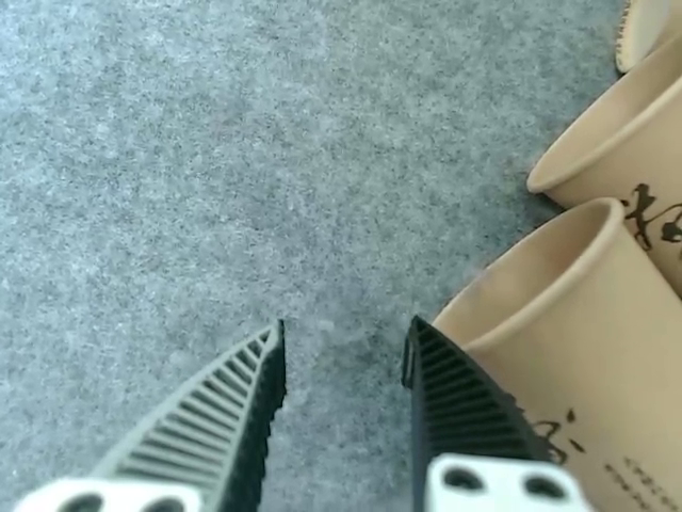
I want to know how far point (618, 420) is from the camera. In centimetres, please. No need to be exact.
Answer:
11 centimetres
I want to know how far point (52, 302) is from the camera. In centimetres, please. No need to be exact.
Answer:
16 centimetres
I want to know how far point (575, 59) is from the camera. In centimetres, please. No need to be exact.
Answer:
19 centimetres
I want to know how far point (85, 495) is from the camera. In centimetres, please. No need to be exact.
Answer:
7 centimetres
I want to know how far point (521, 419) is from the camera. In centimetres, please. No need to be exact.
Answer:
9 centimetres
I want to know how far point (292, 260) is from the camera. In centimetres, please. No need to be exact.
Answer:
17 centimetres
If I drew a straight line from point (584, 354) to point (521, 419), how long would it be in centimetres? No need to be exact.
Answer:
3 centimetres
